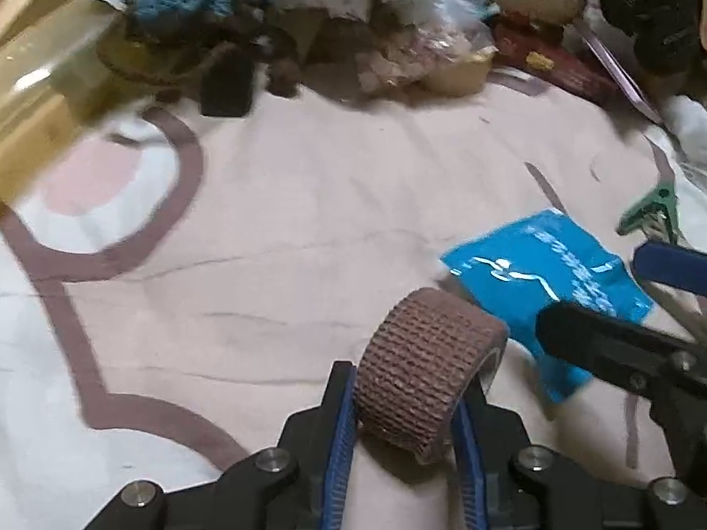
Q: To get to the teal wipes pack, what vertical direction in the photo does the brown bandage roll need to move in?
A: Up
Q: To get to the brown bandage roll, which way along the depth axis does the teal wipes pack move, closer to the camera or farther from it?
A: Closer
Q: Would a finger opening of 2 inches be too small for the brown bandage roll?
A: Nope
Q: In comparison with the teal wipes pack, is the green clothespin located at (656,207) positioned left or right in the photo?
A: Right
Q: Is the green clothespin farther from the camera than the brown bandage roll? Answer farther if so, closer if not.
A: Farther
Q: As the image shows it, is the brown bandage roll left or right of the green clothespin?
A: Left
